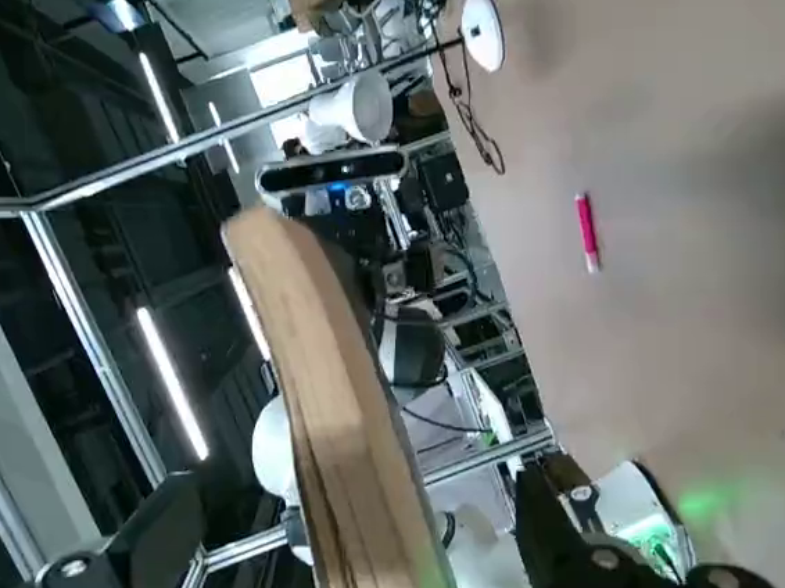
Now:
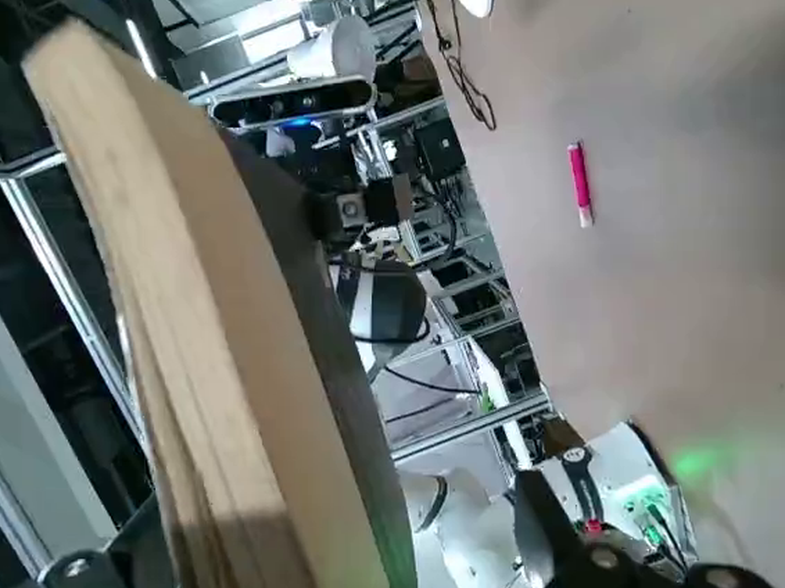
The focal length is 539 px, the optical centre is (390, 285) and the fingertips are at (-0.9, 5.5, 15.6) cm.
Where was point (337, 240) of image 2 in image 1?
[378, 302]
